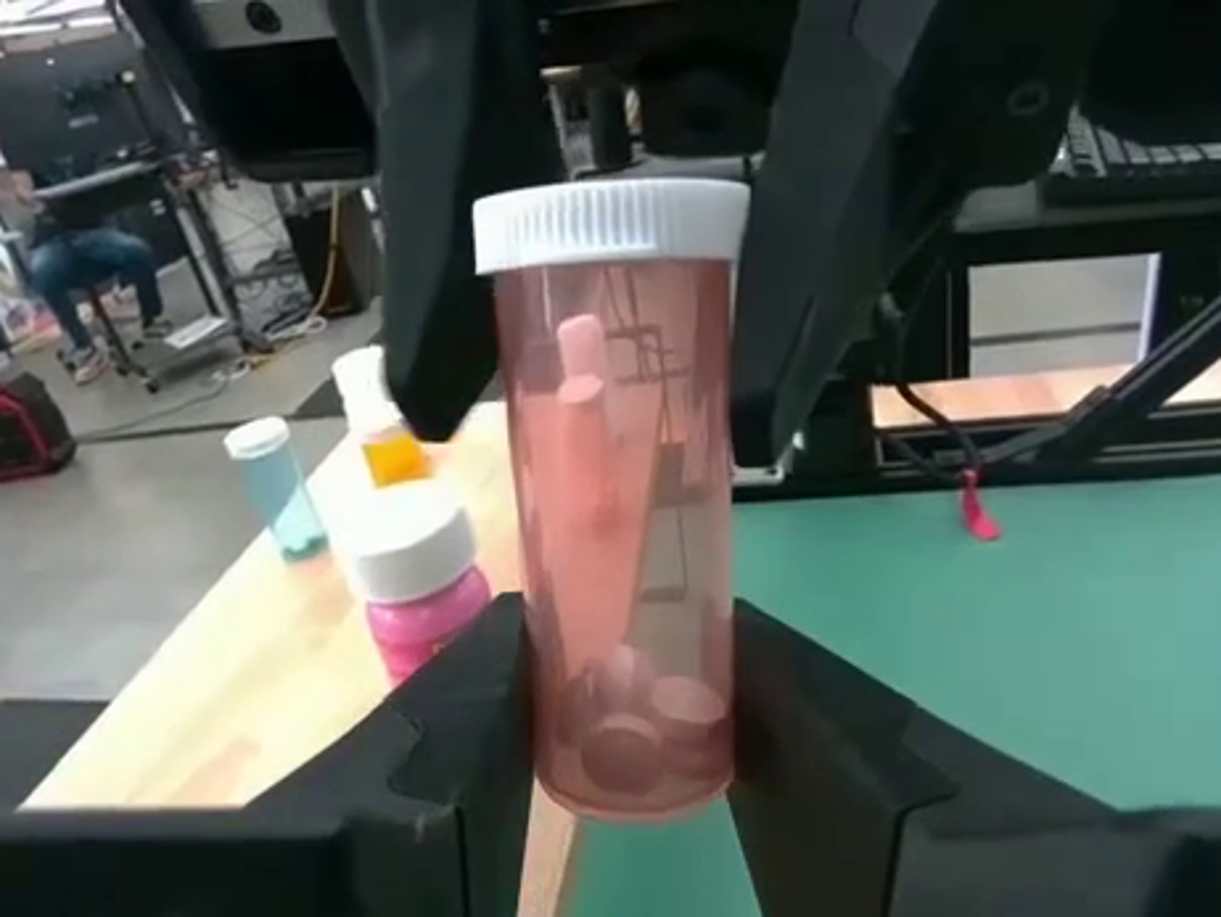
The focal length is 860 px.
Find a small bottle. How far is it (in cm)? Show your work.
Location: (400, 540)
Edge pixels: (361, 598), (475, 549)
Span in the image = √((475 - 361)² + (598 - 549)²) = 124 px
True span ≈ 3.4 cm
Depth = focal length × true span / span in the image = 860 × 3.4 / 124 = 23.6 cm
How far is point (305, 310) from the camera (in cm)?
435.3
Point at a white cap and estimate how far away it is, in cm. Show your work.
Location: (630, 220)
Edge pixels: (474, 231), (745, 216)
Span in the image = √((745 - 474)² + (231 - 216)²) = 271 px
True span ≈ 2.7 cm
Depth = focal length × true span / span in the image = 860 × 2.7 / 271 = 8.6 cm
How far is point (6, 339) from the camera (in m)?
4.312
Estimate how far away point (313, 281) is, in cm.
424.1
